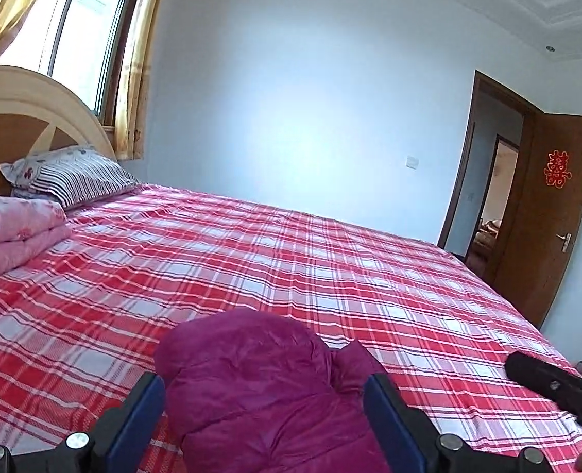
Need depth of the surface at (520, 195) from the camera. Round it.
Answer: It's about 2.4 metres away.
Need depth of the surface at (122, 324) from the camera. Round it.
Answer: It's about 0.4 metres away.
Need depth of the surface at (213, 452) from the camera. Round it.
Answer: It's about 0.2 metres away.
Need depth of the surface at (393, 88) from the camera. Round it.
Answer: It's about 2.2 metres away.
